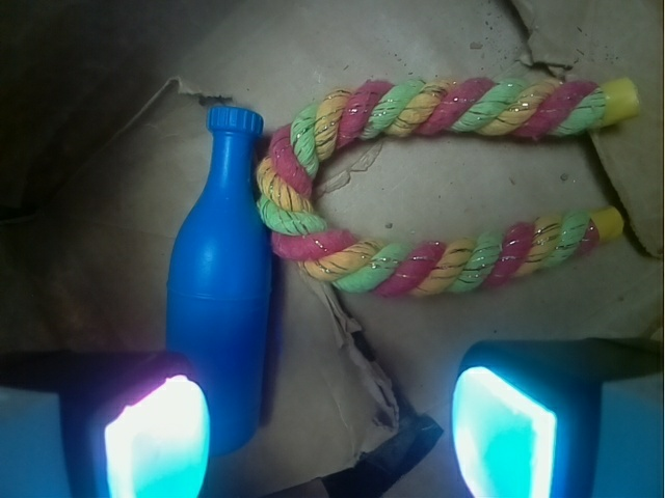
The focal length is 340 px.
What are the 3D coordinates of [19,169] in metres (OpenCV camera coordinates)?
(-0.115, -0.033, 0.123)

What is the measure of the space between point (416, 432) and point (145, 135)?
15.8 centimetres

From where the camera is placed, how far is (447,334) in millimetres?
126

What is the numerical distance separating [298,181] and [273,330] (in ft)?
0.20

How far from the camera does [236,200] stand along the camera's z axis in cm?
11.6

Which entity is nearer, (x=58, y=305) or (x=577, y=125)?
(x=577, y=125)

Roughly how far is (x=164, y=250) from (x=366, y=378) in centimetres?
9.6

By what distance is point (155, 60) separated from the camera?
0.13m

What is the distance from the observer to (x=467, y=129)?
112 mm

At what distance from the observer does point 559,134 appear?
105mm

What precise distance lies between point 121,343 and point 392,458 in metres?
0.12

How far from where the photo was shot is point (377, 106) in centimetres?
11.1

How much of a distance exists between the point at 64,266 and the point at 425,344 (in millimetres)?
154

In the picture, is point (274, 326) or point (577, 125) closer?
point (577, 125)

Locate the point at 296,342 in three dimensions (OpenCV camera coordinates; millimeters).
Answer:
(-8, 36, 136)

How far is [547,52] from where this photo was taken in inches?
4.30

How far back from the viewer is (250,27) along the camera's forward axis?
0.425 ft

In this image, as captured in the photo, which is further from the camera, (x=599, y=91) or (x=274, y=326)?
(x=274, y=326)

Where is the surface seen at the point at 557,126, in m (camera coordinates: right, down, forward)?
(0.075, -0.040, 0.102)

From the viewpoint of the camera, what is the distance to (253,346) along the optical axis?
11.8cm

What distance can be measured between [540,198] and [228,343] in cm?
11.8
